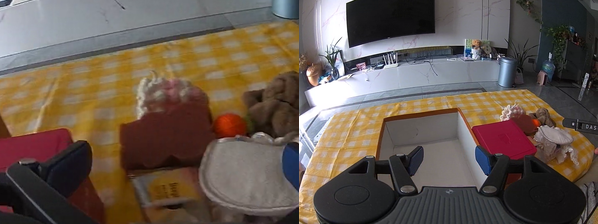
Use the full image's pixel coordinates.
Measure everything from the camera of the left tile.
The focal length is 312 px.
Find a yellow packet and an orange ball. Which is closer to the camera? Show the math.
Yellow packet: pixel (168, 189), depth ≈ 29.8 cm
Orange ball: pixel (228, 125), depth ≈ 34.8 cm
Comparison: 29.8 < 34.8
Closer to the camera: yellow packet
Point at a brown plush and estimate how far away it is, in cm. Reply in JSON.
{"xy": [288, 106], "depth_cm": 36.6}
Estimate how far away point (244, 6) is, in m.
1.850
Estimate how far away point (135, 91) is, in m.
0.515
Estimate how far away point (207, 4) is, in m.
1.799
